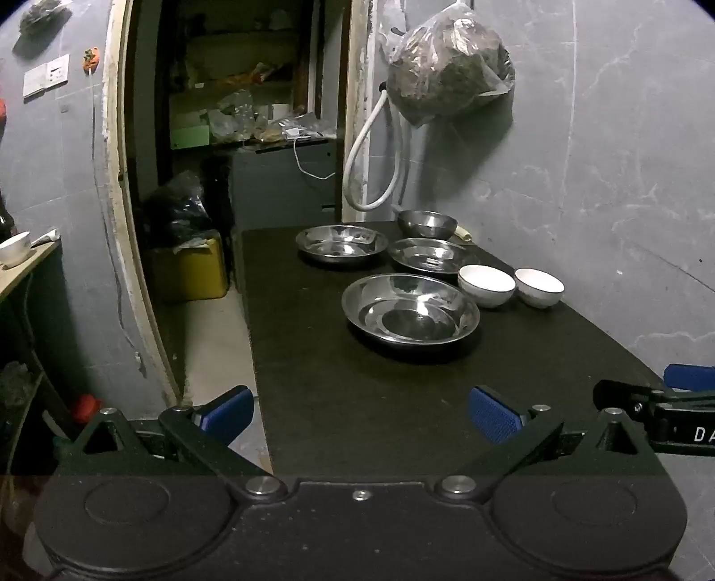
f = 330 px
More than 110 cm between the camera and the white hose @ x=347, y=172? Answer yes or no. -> No
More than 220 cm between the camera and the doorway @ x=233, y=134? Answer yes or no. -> No
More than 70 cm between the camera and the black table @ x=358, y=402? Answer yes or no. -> No
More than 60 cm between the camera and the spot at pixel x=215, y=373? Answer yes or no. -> Yes
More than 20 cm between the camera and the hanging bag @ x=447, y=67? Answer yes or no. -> Yes
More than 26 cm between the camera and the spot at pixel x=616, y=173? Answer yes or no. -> Yes
